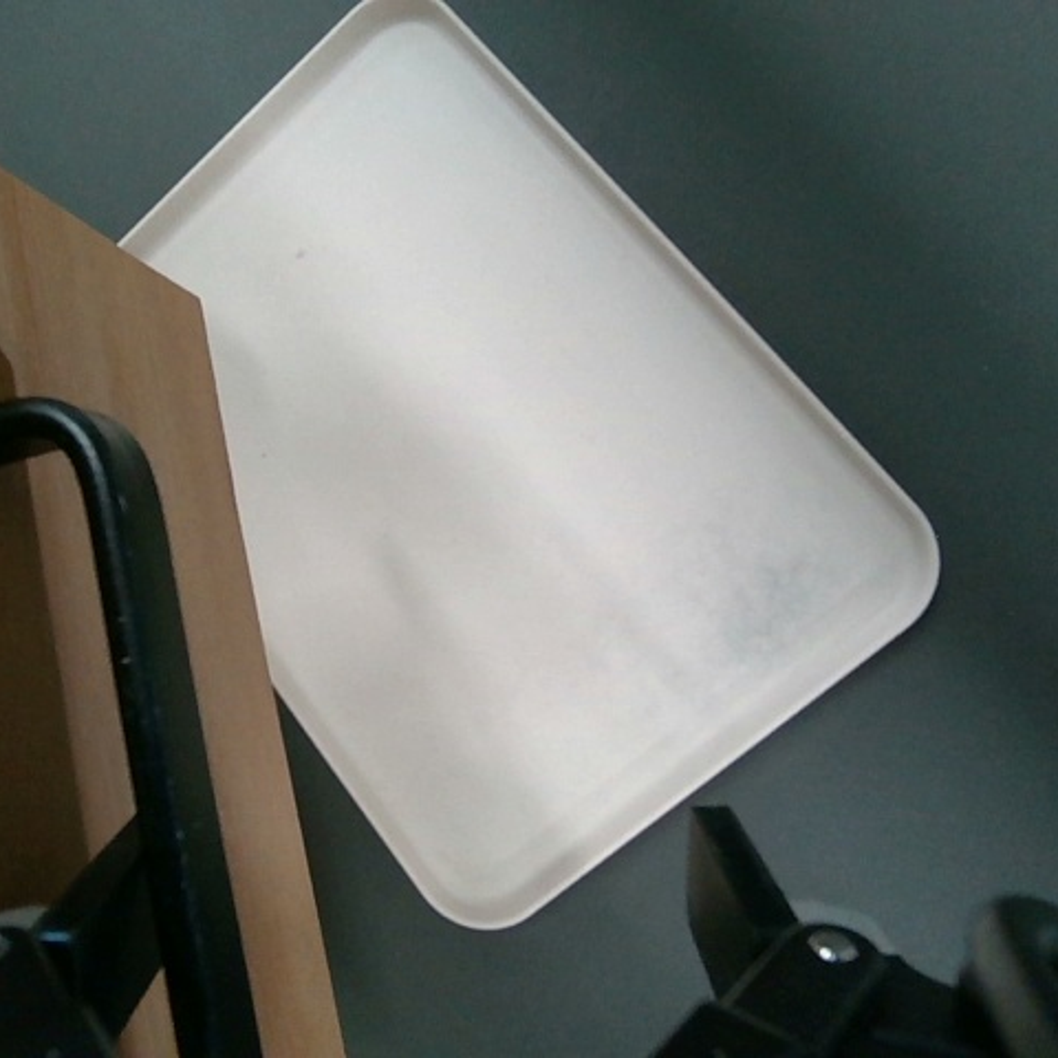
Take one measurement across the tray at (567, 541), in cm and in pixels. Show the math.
Physical size ~ 38.8 cm
Edges: (190, 174), (727, 764)
Apparent size = sqrt((727 - 190)**2 + (764 - 174)**2) = 798 px
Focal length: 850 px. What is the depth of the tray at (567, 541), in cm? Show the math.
Distance from the camera = focal length * physical size / apparent size = 850 * 38.8 / 798 = 41.3 cm
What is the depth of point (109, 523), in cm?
12.8
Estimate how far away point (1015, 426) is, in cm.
34.6
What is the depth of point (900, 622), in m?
0.349
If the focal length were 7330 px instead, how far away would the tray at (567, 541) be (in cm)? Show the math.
Distance from the camera = focal length * physical size / apparent size = 7330 * 38.8 / 798 = 356.4 cm
